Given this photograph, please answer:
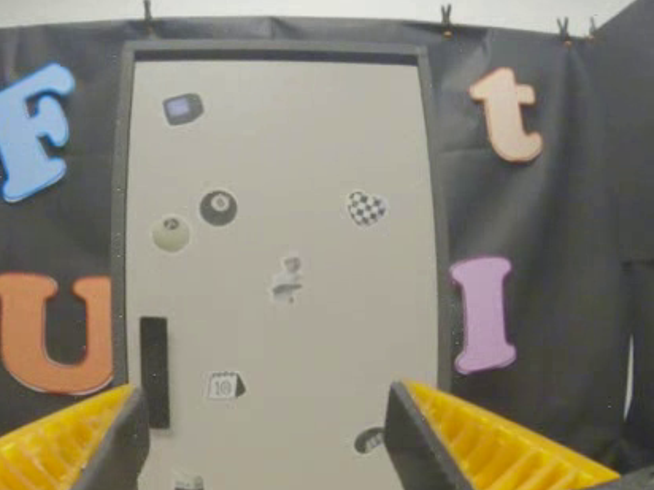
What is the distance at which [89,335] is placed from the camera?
1.083 meters

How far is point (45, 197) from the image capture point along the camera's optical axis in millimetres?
1112

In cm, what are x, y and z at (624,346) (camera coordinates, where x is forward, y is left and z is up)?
(114.0, -75.7, -30.5)

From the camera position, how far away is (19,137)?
1110 millimetres

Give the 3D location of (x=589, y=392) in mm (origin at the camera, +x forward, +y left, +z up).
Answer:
(1250, -730, -472)

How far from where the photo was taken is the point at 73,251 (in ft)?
3.635

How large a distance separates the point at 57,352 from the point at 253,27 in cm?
107.6

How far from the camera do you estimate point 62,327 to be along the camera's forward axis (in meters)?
1.077

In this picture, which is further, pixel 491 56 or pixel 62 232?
pixel 491 56

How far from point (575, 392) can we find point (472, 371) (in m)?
0.341

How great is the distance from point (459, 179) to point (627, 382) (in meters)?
0.753

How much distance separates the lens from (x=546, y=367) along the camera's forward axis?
1287 millimetres

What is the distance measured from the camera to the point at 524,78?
4.528 ft

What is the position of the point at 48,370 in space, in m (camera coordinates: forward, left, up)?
(1.057, 0.633, -0.352)

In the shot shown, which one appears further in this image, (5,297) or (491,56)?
(491,56)

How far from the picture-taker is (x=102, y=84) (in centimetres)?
115.5

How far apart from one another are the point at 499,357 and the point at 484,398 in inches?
5.10

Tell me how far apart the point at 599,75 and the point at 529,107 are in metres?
0.247

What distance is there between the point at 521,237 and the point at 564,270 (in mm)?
167

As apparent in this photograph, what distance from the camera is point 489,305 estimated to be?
50.34 inches
